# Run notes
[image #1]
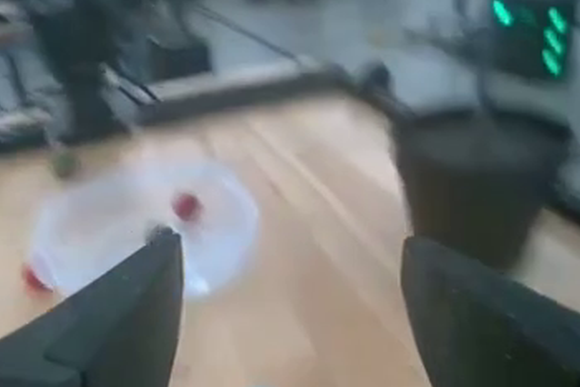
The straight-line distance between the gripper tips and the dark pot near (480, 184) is 267 millimeters.
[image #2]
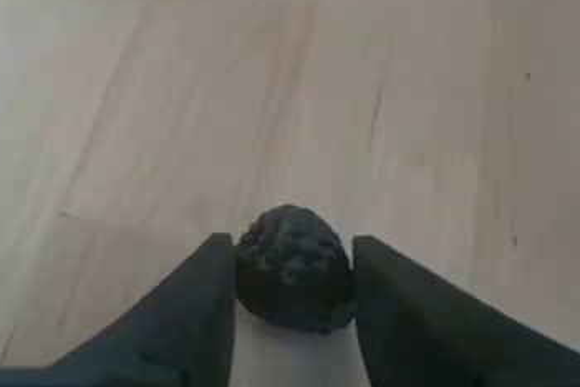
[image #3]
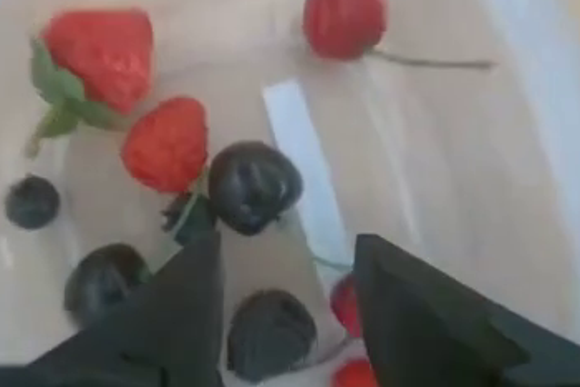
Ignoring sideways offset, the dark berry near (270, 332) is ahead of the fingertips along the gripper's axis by 28 millimeters.
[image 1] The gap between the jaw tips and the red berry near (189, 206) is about 385 millimeters.
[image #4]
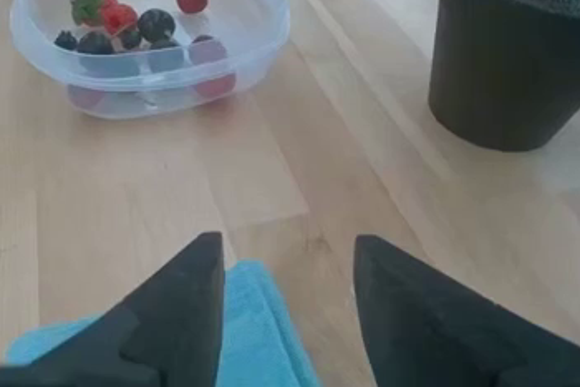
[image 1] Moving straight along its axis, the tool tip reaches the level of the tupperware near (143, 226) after 346 millimeters.
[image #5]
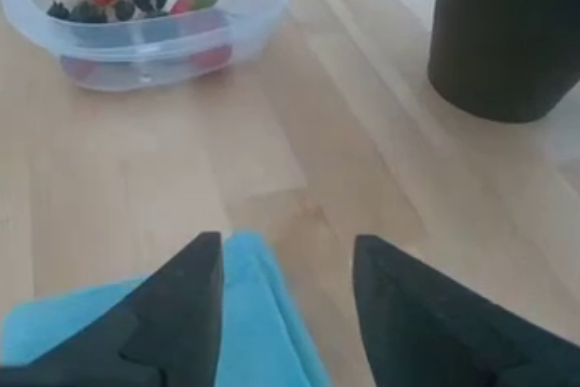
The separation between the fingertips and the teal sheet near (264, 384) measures 90 millimeters.
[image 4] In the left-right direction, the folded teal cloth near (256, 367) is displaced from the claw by 5 millimeters to the left.
